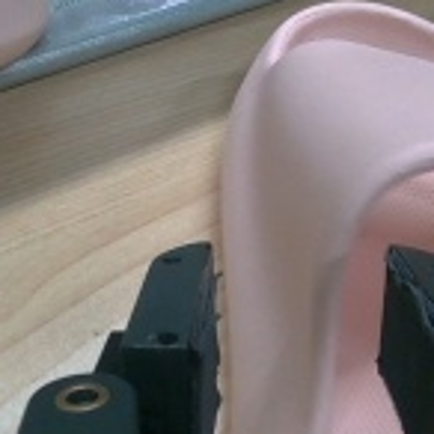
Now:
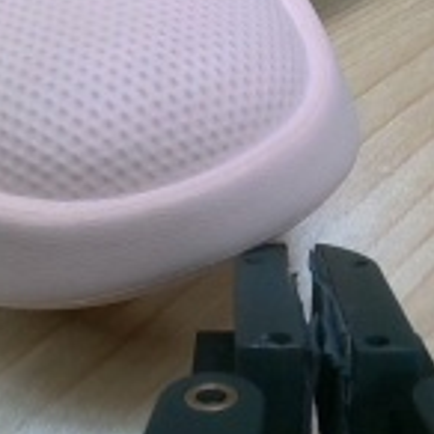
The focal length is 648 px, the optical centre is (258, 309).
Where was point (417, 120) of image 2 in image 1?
out of view
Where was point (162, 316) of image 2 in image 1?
hidden
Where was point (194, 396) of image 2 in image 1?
on the gripper
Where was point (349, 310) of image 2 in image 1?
on the gripper
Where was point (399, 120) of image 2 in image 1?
out of view
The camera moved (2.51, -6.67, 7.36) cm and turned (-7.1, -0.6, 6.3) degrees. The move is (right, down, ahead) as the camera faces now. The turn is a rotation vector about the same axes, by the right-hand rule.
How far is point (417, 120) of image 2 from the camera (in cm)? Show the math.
Match in image 1: out of view, so can't triangulate
Estimated depth ≈ 16.6 cm
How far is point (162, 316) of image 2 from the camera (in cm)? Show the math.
Match in image 1: hidden, so can't triangulate
Estimated depth ≈ 13.1 cm
